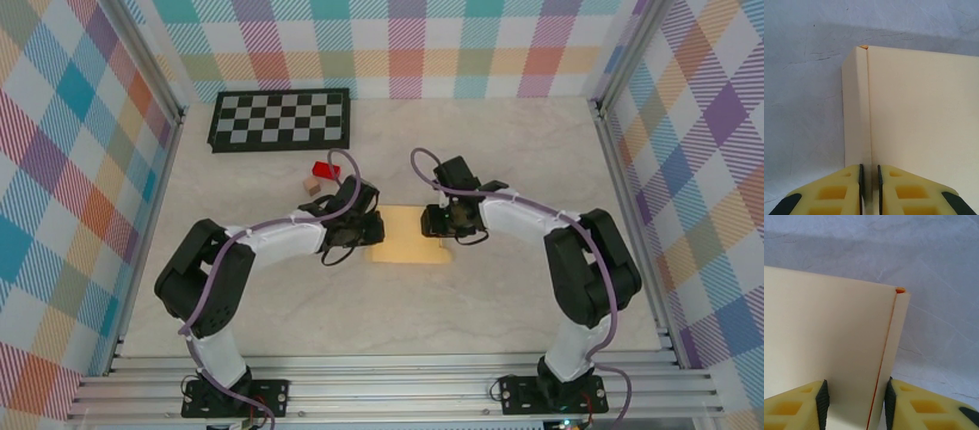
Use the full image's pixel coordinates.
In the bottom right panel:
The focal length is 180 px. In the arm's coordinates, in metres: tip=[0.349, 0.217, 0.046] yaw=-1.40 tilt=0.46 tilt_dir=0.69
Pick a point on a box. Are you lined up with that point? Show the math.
Box: pixel (801, 331)
Going straight down, the gripper lands at: (855, 388)
Gap right in the picture ~ -0.031 m
Gap up in the picture ~ 0.030 m
Picture right, in the arm's axes = (cos(yaw), sin(yaw)) = (cos(-1.40), sin(-1.40)) = (0.170, -0.985)
Picture up, in the arm's axes = (-sin(yaw), cos(yaw)) = (0.985, 0.170)
Move = gap right * picture right + gap up * picture up = -0.031 * (0.170, -0.985) + 0.030 * (0.985, 0.170) = (0.024, 0.036) m
New position = tip + move = (0.349, 0.217) + (0.024, 0.036) = (0.373, 0.253) m
Distance to move = sqrt(0.024**2 + 0.036**2) = 0.043 m
Lined up (within 0.02 m)? 0.043 >= 0.02, so no
